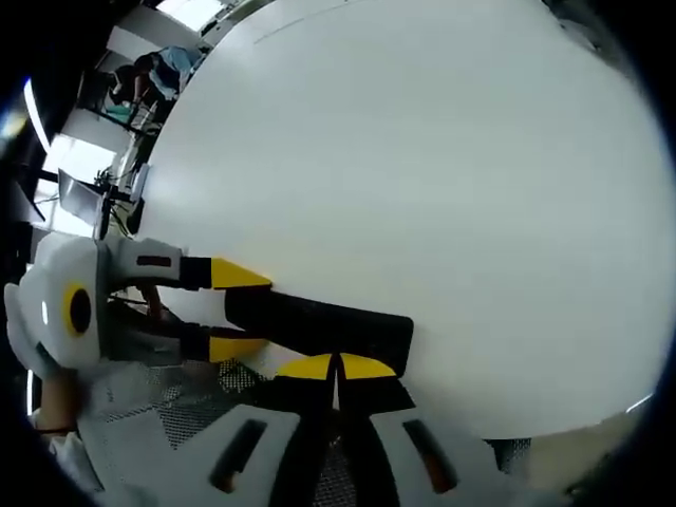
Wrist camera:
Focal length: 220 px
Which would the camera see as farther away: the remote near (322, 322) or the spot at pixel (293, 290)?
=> the spot at pixel (293, 290)
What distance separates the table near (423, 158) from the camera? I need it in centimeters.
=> 13.2 cm
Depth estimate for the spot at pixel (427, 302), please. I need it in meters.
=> 0.120 m
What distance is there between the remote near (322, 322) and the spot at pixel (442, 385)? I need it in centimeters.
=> 8.6 cm
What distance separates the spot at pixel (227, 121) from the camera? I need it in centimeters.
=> 25.4 cm
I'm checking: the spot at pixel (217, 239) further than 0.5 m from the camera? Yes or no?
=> no
